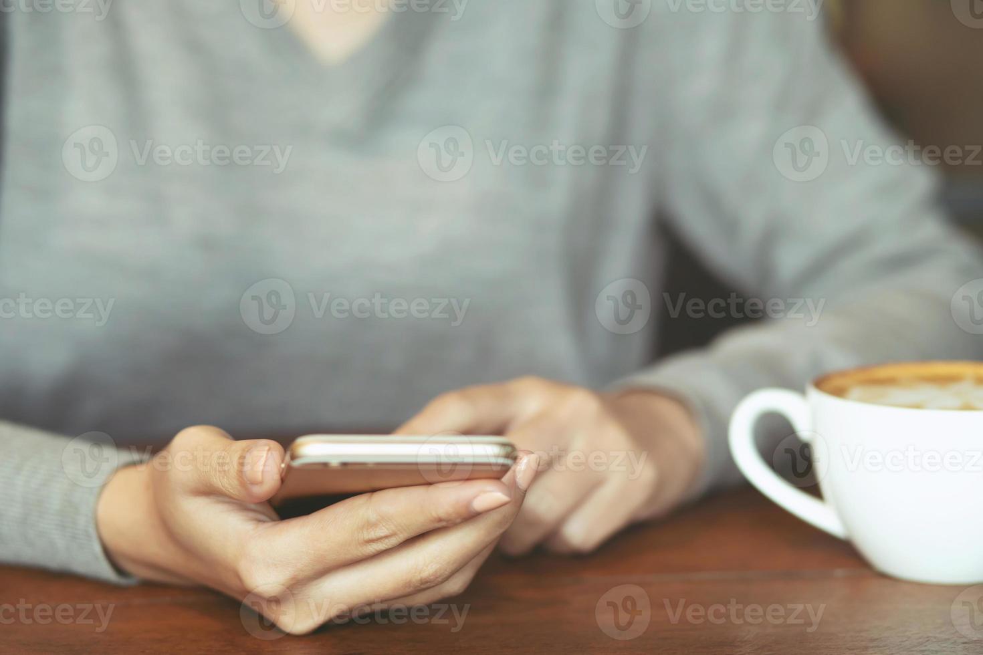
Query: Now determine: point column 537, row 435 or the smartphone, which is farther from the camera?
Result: point column 537, row 435
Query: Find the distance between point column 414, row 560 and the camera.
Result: about 0.449 m
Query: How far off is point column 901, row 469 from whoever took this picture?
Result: about 0.476 m
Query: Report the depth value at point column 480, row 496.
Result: about 0.421 m
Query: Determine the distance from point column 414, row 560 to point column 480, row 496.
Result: about 0.043 m
